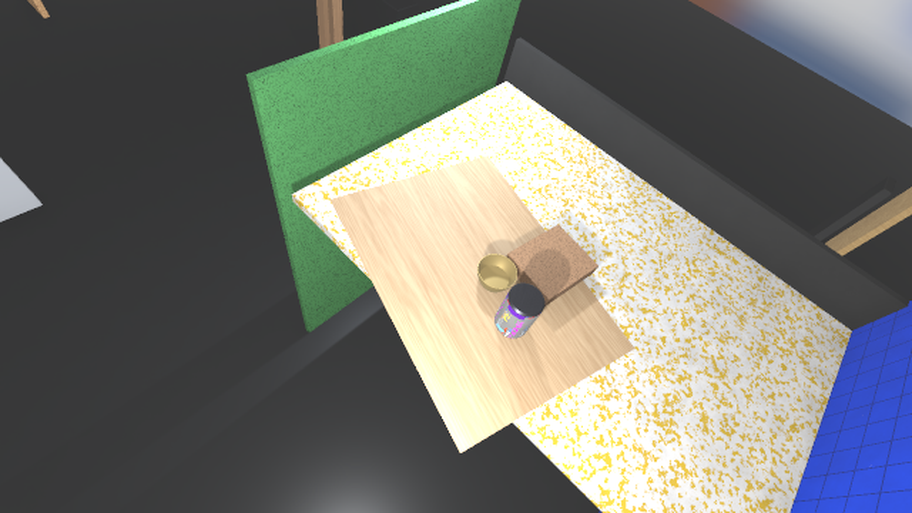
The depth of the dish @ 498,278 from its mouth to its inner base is 3 cm.
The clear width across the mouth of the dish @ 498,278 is 9 cm.
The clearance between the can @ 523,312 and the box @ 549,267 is 5 cm.
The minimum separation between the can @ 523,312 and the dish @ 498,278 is 3 cm.
